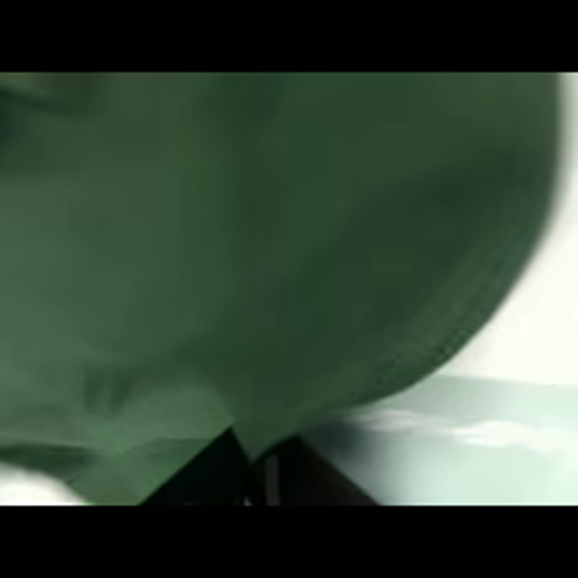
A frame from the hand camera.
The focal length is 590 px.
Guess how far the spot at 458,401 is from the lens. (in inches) I'd say 8.3 in.
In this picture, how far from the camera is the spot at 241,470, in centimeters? The spot at 241,470 sits about 16.2 cm away.
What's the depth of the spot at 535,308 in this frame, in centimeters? The depth is 18.5 cm.
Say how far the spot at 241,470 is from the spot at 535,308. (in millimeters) Roughly 104 mm.
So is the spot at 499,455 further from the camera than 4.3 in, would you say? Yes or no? Yes.
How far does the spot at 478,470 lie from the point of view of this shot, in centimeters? 21.6 cm, roughly.
